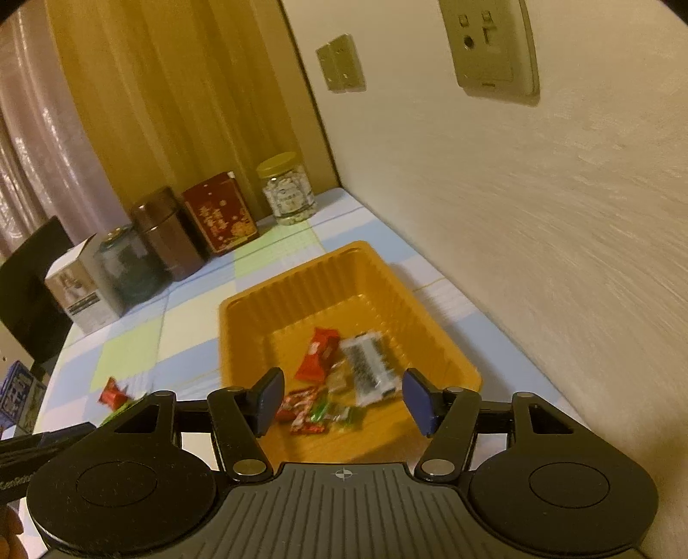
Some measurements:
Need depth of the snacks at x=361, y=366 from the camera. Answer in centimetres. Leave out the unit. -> 32.6
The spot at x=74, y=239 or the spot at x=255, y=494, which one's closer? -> spot at x=255, y=494
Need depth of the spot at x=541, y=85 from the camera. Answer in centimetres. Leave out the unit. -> 14.1
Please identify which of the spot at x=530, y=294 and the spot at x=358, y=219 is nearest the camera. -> spot at x=530, y=294
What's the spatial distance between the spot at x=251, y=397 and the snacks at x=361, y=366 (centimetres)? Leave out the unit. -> 23.7
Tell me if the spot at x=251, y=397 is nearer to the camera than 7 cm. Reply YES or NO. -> NO
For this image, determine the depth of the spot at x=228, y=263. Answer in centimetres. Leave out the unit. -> 63.9
